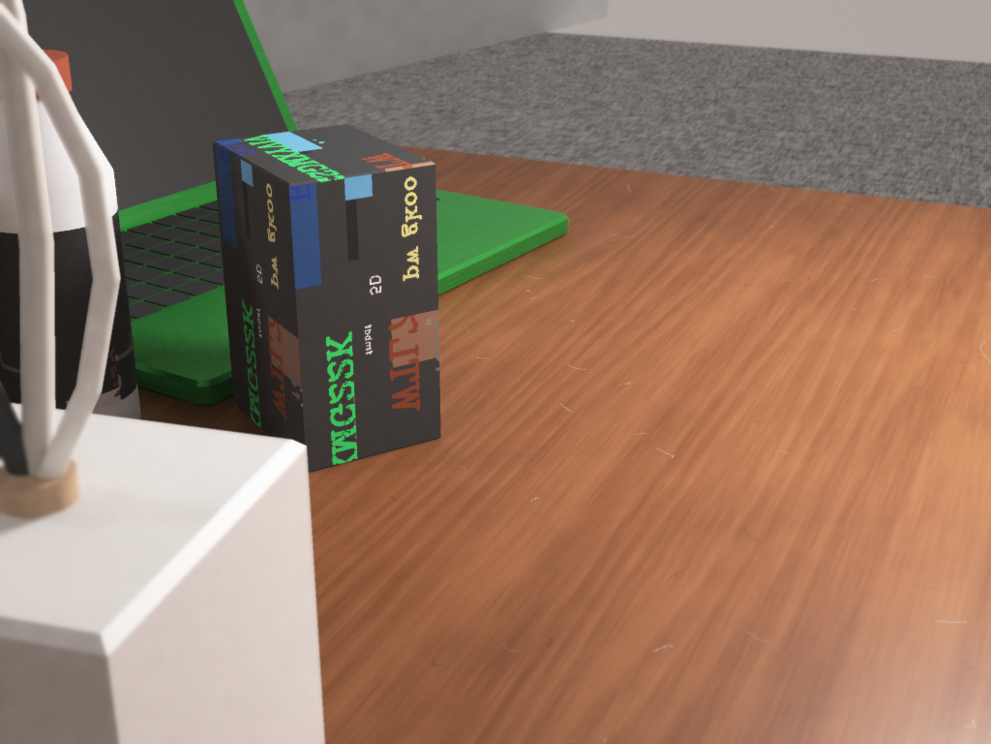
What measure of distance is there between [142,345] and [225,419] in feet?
0.234

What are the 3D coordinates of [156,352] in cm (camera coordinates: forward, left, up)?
(62.1, 15.2, 0.9)

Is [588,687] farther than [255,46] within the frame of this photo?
No

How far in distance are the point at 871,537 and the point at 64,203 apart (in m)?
0.321

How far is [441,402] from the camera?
601mm

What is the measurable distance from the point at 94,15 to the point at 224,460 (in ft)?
2.110

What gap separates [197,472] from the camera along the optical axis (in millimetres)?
237

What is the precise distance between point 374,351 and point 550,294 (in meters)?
0.208

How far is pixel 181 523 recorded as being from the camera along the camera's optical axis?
0.725 ft

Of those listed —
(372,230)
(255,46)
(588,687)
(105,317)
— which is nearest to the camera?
(105,317)

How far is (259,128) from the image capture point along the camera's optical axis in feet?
2.929

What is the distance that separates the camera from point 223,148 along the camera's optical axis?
545 mm

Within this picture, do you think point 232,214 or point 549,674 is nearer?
point 549,674

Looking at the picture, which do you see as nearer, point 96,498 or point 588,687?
point 96,498

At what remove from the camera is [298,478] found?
24.9cm

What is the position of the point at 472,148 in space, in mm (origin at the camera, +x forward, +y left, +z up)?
(3525, 58, 565)

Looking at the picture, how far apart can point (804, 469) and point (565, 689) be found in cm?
17.4

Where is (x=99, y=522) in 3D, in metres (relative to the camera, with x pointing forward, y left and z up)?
(0.221, 0.063, -0.024)

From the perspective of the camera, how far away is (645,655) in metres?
0.427

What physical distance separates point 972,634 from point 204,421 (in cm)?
31.5

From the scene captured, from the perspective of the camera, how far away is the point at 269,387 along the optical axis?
0.555m

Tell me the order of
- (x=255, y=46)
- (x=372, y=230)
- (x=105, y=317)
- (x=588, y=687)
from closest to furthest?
(x=105, y=317) < (x=588, y=687) < (x=372, y=230) < (x=255, y=46)

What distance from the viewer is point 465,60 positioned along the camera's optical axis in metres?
4.637
